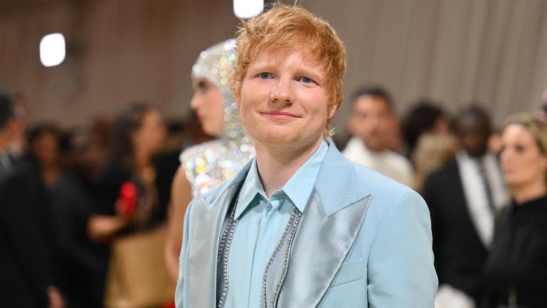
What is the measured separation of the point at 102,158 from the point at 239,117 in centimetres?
411

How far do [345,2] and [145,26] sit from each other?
176 inches

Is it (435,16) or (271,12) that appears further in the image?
(435,16)

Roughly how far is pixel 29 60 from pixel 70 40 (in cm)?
138

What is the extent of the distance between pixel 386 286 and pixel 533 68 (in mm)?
5871

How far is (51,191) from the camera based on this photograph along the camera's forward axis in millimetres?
5523

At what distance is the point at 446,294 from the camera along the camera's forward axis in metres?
4.28

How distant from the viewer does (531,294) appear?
11.4 feet

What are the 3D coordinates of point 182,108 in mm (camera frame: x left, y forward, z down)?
(1473, 10945, -745)

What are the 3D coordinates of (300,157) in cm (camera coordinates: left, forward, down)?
(-6, 159, 1)

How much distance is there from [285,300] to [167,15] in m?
10.3

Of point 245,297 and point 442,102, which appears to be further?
point 442,102

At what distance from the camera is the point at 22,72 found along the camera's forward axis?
13.7 metres

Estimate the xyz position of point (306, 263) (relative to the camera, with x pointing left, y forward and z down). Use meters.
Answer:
(-0.07, 1.46, 0.24)

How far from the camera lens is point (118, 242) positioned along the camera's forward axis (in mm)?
4496

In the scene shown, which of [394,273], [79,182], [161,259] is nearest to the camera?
[394,273]

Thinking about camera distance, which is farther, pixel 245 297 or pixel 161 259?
pixel 161 259

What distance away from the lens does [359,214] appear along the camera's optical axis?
4.79ft

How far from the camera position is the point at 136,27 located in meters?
11.6

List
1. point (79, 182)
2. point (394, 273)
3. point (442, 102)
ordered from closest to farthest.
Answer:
1. point (394, 273)
2. point (79, 182)
3. point (442, 102)

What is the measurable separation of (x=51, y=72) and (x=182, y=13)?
3.60 m

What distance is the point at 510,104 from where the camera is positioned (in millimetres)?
6812

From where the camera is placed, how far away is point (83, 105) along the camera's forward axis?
12680mm
